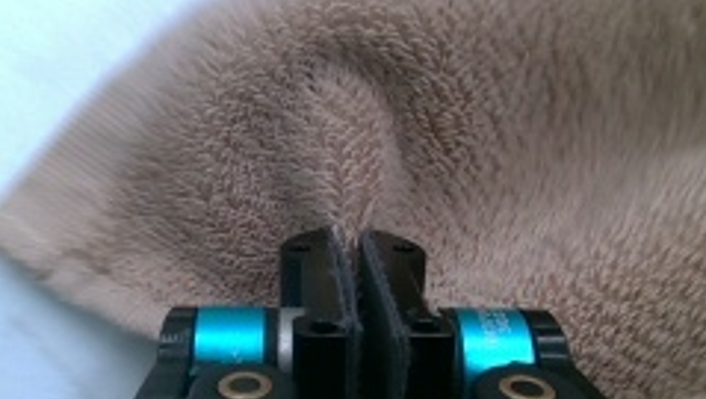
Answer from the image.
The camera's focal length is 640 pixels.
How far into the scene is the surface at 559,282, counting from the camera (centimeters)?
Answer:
11.0 centimeters
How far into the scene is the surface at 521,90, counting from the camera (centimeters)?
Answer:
12.3 centimeters
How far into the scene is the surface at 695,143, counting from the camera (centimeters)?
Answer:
12.7 centimeters
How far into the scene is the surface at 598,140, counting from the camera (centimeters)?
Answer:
12.6 centimeters
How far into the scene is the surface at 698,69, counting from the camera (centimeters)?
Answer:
12.9 centimeters
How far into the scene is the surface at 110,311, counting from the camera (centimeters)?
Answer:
9.7 centimeters
